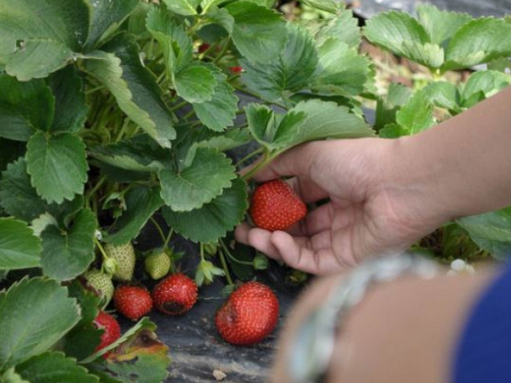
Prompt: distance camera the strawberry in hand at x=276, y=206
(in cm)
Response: 86.5 cm

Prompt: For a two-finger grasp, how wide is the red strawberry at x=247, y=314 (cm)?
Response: 3.5 cm

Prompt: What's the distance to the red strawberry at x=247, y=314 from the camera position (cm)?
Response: 85.2 cm

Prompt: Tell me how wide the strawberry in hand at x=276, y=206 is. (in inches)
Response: 1.3 in

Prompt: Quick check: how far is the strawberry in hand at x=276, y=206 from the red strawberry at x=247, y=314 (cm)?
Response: 7.3 cm

